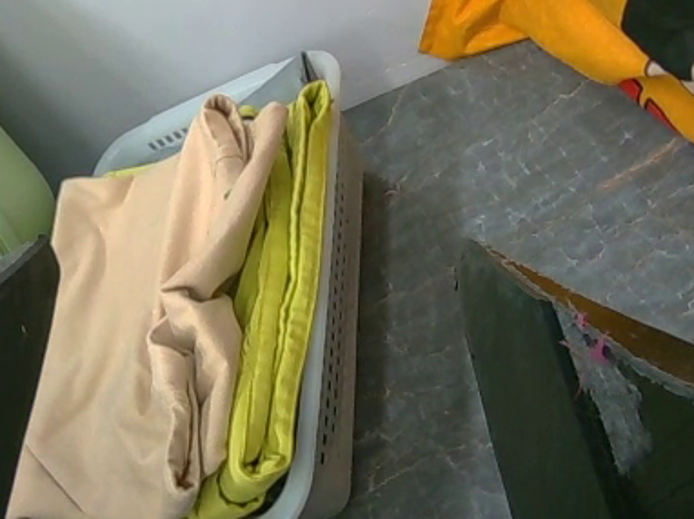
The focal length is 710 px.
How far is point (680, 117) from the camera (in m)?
0.406
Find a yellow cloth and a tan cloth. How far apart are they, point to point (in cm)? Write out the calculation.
Yellow cloth: at (275, 303), depth ~ 39.8 cm
Tan cloth: at (133, 403), depth ~ 40.5 cm
Offset in the image plane ~ 10.0 cm
Depth offset = 40.5 - 39.8 = 0.7 cm
Distance = sqrt(offset in the image plane**2 + depth offset**2) = sqrt(10.0**2 + 0.7**2) = 10.0 cm
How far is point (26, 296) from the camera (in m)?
0.131
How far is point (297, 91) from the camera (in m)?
0.515
